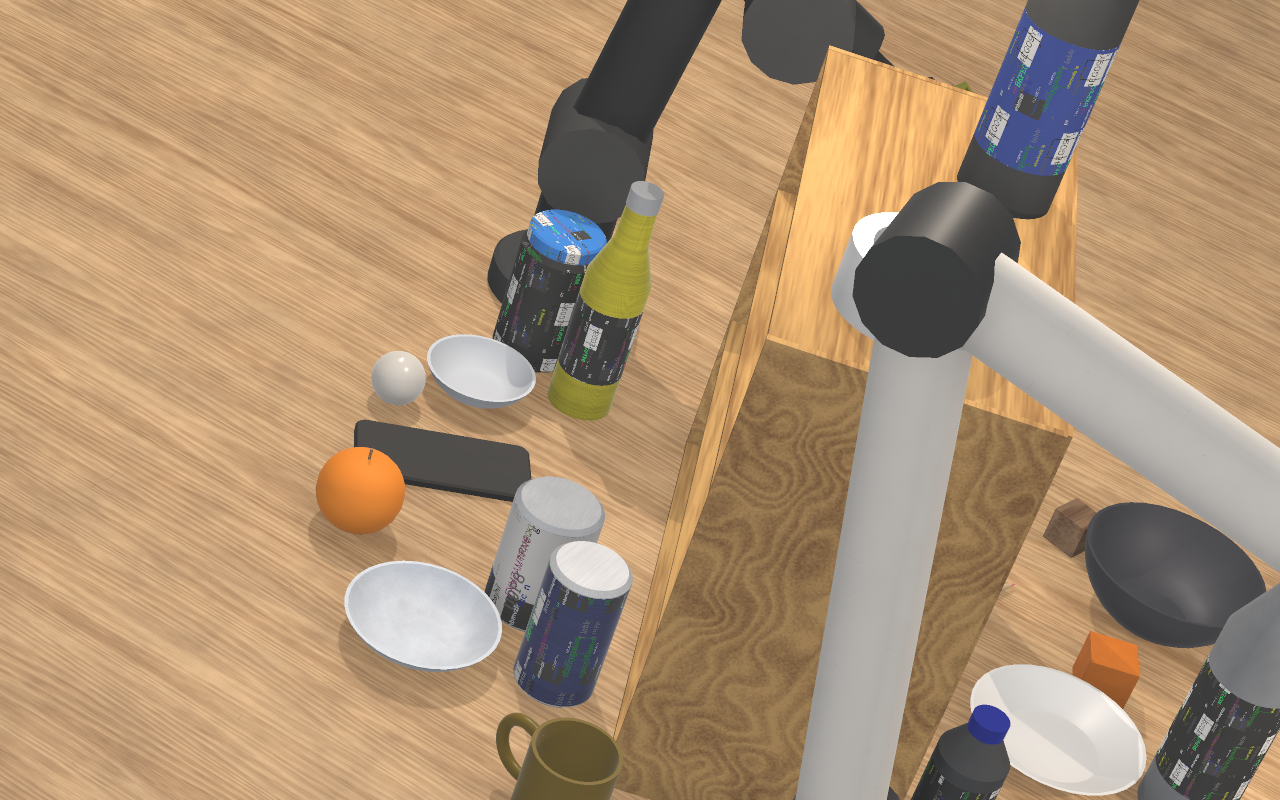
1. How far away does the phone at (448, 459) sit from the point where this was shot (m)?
2.23 meters
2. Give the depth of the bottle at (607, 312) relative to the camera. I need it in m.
2.28 meters
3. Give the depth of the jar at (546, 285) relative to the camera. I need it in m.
2.33 meters
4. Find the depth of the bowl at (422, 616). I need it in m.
2.06 meters
